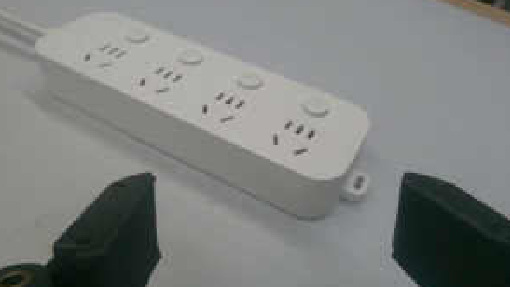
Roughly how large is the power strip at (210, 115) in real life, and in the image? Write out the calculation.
Actual span ≈ 20.7 cm
Edge pixels: (37, 48), (367, 176)
Apparent span = √((367 − 37)² + (176 − 48)²) = 354 px
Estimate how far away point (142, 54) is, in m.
0.227
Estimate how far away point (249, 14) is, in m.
0.343
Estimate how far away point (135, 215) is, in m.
0.083
